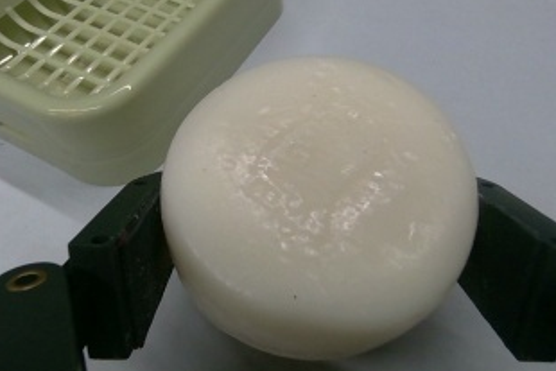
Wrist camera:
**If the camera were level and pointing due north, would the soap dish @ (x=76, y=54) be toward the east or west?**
West

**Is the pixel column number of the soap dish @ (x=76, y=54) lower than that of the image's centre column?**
Yes

